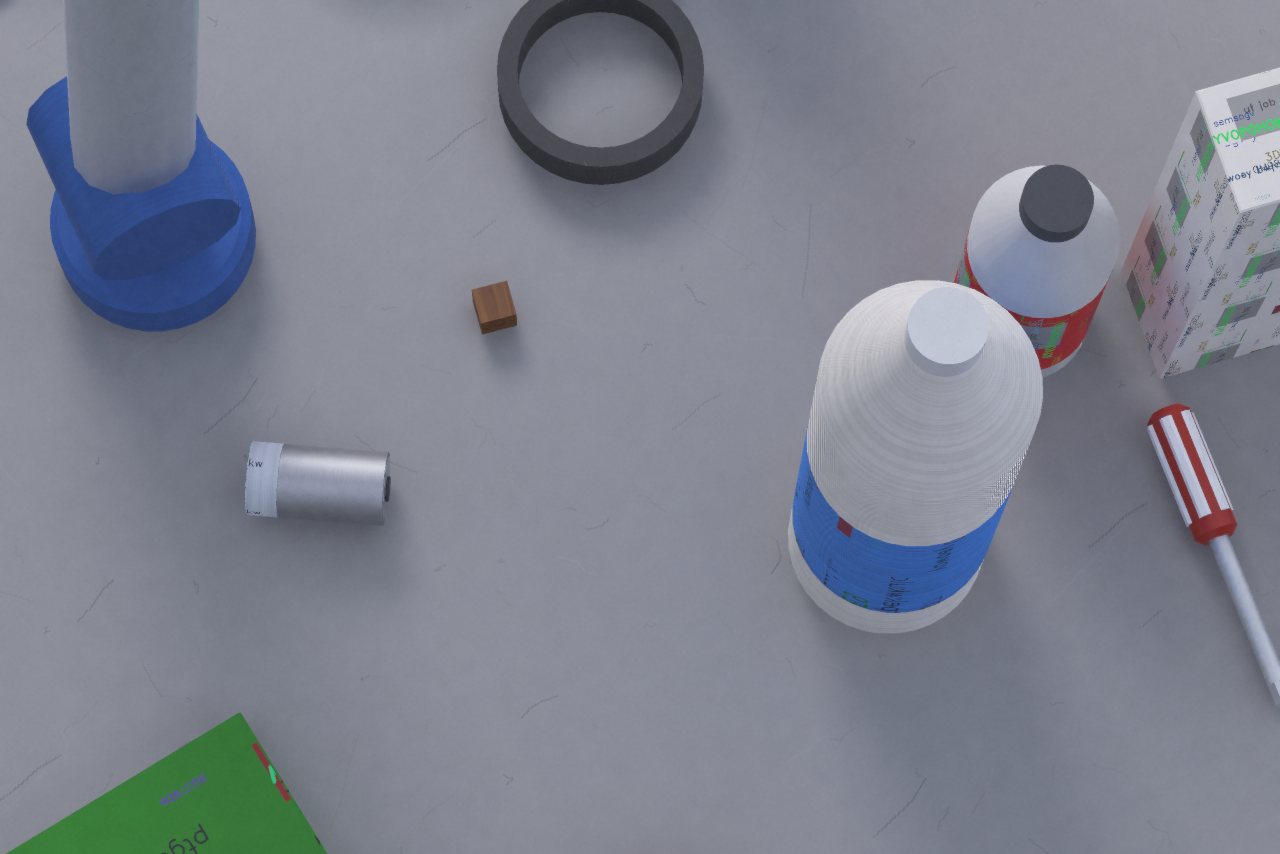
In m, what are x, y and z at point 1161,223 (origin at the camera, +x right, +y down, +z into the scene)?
(0.225, -0.088, 1.652)

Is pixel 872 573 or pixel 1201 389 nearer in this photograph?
pixel 872 573

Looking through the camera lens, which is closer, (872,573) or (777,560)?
(872,573)

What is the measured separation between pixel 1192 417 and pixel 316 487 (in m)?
0.391

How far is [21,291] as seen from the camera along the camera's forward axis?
5.719 ft

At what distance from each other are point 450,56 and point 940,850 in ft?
1.414

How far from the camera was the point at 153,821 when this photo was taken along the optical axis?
164.8 cm

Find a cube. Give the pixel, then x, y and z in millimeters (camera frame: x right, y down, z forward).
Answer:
(494,307), at (-66, -54, 1726)

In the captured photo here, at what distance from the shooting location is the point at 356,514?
1691 mm

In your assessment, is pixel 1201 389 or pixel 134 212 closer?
pixel 134 212

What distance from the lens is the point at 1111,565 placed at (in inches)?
67.45

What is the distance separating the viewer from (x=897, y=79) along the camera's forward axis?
1777 mm

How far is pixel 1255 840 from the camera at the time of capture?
1679 millimetres

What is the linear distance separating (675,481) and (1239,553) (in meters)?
0.254

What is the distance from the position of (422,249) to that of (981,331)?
1.332ft

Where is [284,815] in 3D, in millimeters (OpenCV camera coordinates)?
(-153, 167, 1649)

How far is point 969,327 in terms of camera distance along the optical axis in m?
1.417

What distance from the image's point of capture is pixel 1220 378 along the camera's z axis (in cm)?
173.8
